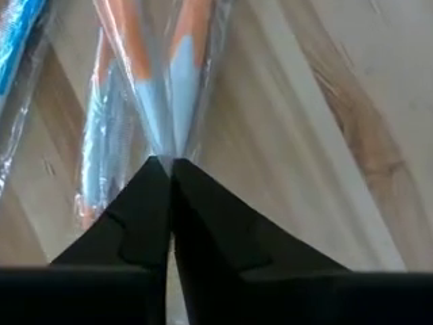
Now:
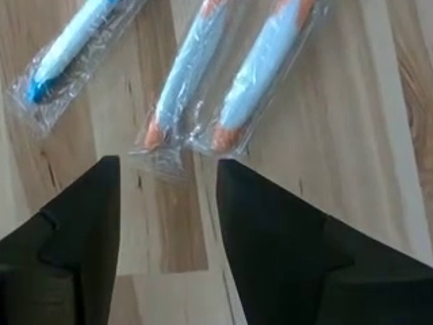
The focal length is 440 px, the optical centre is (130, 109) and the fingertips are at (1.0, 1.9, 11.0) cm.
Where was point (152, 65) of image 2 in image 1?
[66, 139]
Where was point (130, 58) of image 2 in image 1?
[42, 138]
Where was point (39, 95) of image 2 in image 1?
out of view
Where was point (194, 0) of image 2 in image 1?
[85, 62]
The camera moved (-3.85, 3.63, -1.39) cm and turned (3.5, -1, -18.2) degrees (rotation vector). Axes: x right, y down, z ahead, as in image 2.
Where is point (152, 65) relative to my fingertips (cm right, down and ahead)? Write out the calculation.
Match in image 1: (66, 139)
Lens distortion: small
Corrected for the turn = (66, 139) rotated by (-3.5, 1, 18.2) degrees = (63, 145)
Disparity in x = 63 − 152 = -89 px
Pixels from centre = 63 − 130 = -67 px
Depth = (focal length × move right − pixels from centre × move ahead) ÷ disparity = (440 × (-3.85) − (-67) × (-1.39)) ÷ (-89) = (-1694 − 93.13) ÷ (-89) = -1787.13 ÷ (-89) = 20.1 cm
Right of the camera = (x − centre x) × depth ÷ focal length = (152 − 130) × 20.1 ÷ 440 = 1.0 cm
Down from the camera = (y − centre y) × depth ÷ focal length = (65 − 109) × 20.1 ÷ 440 = -2.0 cm
Offset = (right, down, depth) − fingertips = (1.0, -2.0, 20.1) − (1.0, 1.9, 11.0) = (0.0, -3.9, 9.1) cm
Between the fingers? no
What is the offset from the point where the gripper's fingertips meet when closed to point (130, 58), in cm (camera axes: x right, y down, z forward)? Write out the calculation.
Match in image 1: (42, 138)
Lens distortion: small
Corrected for the turn = (42, 138) rotated by (-3.5, 1, 18.2) degrees = (41, 137)
Disparity in x = 41 − 130 = -89 px
Pixels from centre = 41 − 130 = -89 px
Depth = (focal length × move right − pixels from centre × move ahead) ÷ disparity = (440 × (-3.85) − (-89) × (-1.39)) ÷ (-89) = (-1694 − 123.71) ÷ (-89) = -1817.71 ÷ (-89) = 20.4 cm
Right of the camera = (x − centre x) × depth ÷ focal length = (130 − 130) × 20.4 ÷ 440 = 0.0 cm
Down from the camera = (y − centre y) × depth ÷ focal length = (58 − 109) × 20.4 ÷ 440 = -2.4 cm
Offset = (right, down, depth) − fingertips = (0.0, -2.4, 20.4) − (1.0, 1.9, 11.0) = (-1.0, -4.3, 9.4) cm
Between the fingers? no
